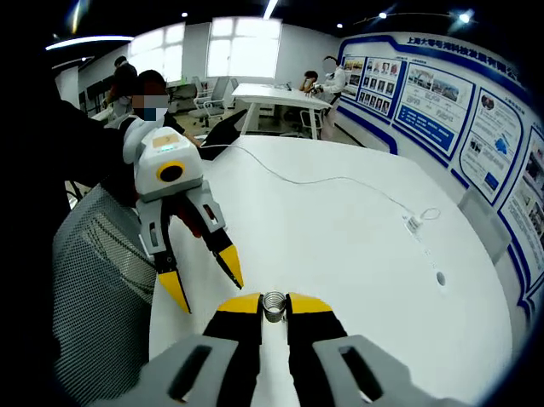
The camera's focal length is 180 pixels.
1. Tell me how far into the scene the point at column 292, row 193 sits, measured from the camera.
16.8in
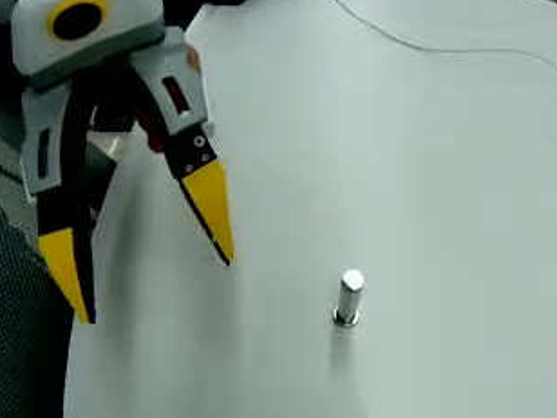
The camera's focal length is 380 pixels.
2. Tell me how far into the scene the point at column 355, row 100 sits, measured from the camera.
13.6in
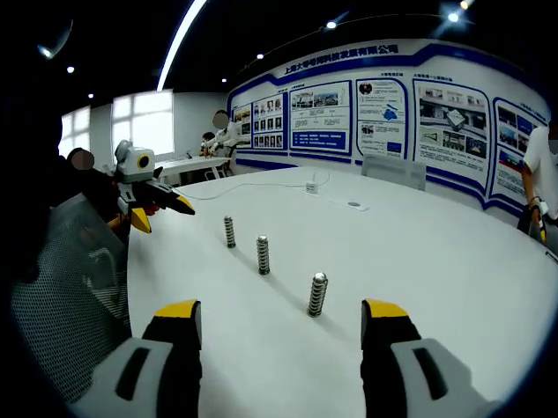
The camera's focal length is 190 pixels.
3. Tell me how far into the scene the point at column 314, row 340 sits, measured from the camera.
5.9in
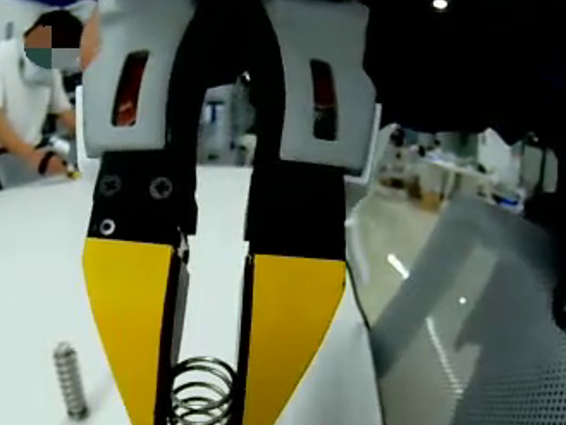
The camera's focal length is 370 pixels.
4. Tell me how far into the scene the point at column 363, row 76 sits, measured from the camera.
3.7in
